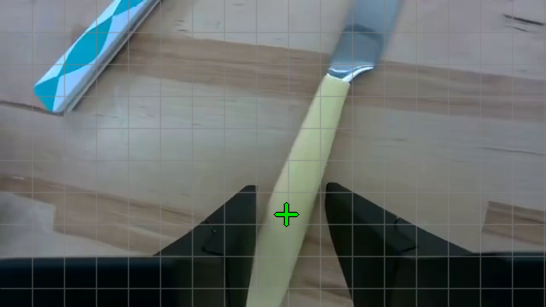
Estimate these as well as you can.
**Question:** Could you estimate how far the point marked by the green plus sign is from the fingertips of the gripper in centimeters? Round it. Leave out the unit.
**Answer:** 2

